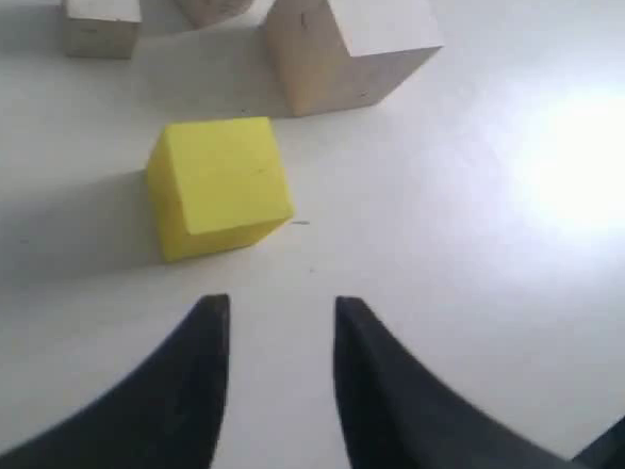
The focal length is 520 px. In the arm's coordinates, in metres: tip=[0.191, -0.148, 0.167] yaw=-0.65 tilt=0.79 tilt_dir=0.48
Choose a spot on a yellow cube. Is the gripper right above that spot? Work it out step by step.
Yellow cube: pixel (218, 192)
Spot straight below the gripper: (143, 361)
Offset right in the picture ~ 0.019 m
Offset up in the picture ~ 0.080 m
Picture right, in the arm's axes = (cos(yaw), sin(yaw)) = (cos(-0.65), sin(-0.65)) = (0.796, -0.605)
Picture up, in the arm's axes = (-sin(yaw), cos(yaw)) = (0.605, 0.796)
Move = offset right * picture right + offset up * picture up = 0.019 * (0.796, -0.605) + 0.080 * (0.605, 0.796) = (0.064, 0.052) m
New position = tip + move = (0.191, -0.148) + (0.064, 0.052) = (0.255, -0.096) m
Distance to move = sqrt(0.064**2 + 0.052**2) = 0.082 m
Lined up (within 0.02 m)? 0.082 >= 0.02, so no
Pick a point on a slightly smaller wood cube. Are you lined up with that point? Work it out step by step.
Slightly smaller wood cube: pixel (100, 0)
Spot straight below the gripper: (143, 361)
Offset right in the picture ~ -0.047 m
Offset up in the picture ~ 0.196 m
Picture right, in the arm's axes = (cos(yaw), sin(yaw)) = (cos(-0.65), sin(-0.65)) = (0.796, -0.605)
Picture up, in the arm's axes = (-sin(yaw), cos(yaw)) = (0.605, 0.796)
Move = offset right * picture right + offset up * picture up = -0.047 * (0.796, -0.605) + 0.196 * (0.605, 0.796) = (0.081, 0.184) m
New position = tip + move = (0.191, -0.148) + (0.081, 0.184) = (0.272, 0.036) m
Distance to move = sqrt(0.081**2 + 0.184**2) = 0.201 m
Lined up (within 0.02 m)? 0.201 >= 0.02, so no
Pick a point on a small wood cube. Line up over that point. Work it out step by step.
Small wood cube: pixel (351, 27)
Spot straight below the gripper: (143, 361)
Offset right in the picture ~ 0.094 m
Offset up in the picture ~ 0.192 m
Picture right, in the arm's axes = (cos(yaw), sin(yaw)) = (cos(-0.65), sin(-0.65)) = (0.796, -0.605)
Picture up, in the arm's axes = (-sin(yaw), cos(yaw)) = (0.605, 0.796)
Move = offset right * picture right + offset up * picture up = 0.094 * (0.796, -0.605) + 0.192 * (0.605, 0.796) = (0.191, 0.096) m
New position = tip + move = (0.191, -0.148) + (0.191, 0.096) = (0.382, -0.052) m
Distance to move = sqrt(0.191**2 + 0.096**2) = 0.214 m
Lined up already (within 0.02 m)? 0.214 >= 0.02, so no
